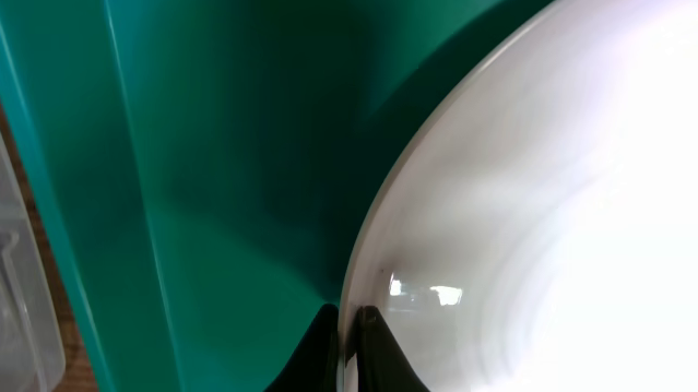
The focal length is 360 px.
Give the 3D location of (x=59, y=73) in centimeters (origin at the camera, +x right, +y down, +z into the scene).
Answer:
(-6.2, -2.6, 7.5)

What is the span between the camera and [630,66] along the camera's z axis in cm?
7.8

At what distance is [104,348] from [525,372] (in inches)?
4.99

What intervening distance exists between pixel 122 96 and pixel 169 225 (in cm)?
3.5

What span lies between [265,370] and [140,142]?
8.2 cm

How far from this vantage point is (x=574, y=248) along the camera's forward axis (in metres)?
0.095

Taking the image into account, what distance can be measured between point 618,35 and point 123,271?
13.4 cm

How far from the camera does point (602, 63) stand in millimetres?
78

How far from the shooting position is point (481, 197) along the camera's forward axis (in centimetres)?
9.0

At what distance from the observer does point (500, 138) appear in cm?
8.4

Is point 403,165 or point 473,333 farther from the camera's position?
point 473,333

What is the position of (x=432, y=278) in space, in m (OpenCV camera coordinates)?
(0.023, 0.023, 0.098)

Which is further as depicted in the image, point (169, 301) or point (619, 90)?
point (169, 301)

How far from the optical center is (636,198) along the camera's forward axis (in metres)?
0.089

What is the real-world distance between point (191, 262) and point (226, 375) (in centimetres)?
4.6

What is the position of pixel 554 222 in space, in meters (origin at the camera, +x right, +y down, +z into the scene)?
(0.054, 0.007, 0.093)

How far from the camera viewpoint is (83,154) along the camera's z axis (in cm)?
8.2

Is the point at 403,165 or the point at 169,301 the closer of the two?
the point at 403,165

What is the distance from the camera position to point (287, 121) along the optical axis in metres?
0.085

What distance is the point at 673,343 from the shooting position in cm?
10.5
